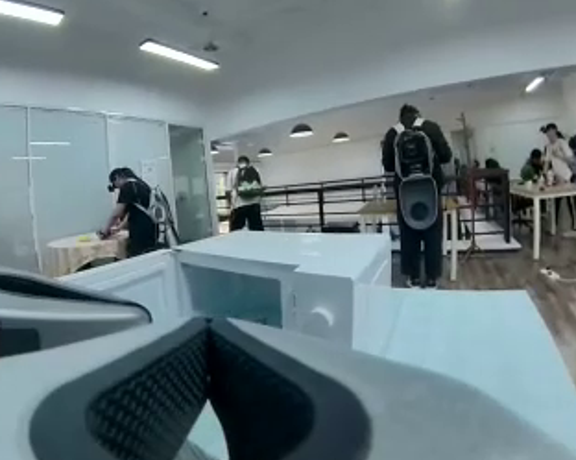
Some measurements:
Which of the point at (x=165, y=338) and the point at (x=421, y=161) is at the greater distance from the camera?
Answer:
point at (x=421, y=161)
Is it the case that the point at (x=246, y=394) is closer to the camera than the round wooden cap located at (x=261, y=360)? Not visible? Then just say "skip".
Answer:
skip
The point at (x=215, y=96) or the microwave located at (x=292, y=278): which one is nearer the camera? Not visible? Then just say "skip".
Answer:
microwave located at (x=292, y=278)
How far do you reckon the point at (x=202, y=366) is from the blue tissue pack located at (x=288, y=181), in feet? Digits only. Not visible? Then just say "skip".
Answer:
skip
